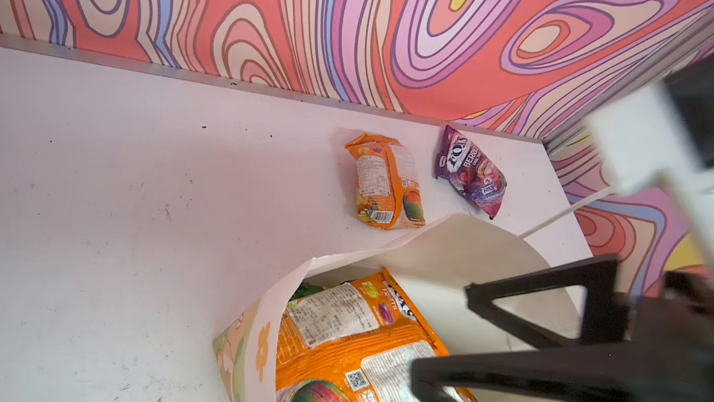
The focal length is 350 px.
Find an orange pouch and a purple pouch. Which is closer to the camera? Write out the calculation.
Orange pouch: at (389, 198), depth ≈ 50.9 cm
Purple pouch: at (464, 165), depth ≈ 62.6 cm
Compare the depths: 50.9 < 62.6
Closer to the camera: orange pouch
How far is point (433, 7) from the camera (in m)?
0.523
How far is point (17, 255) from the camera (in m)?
0.349
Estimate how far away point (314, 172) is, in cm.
52.9
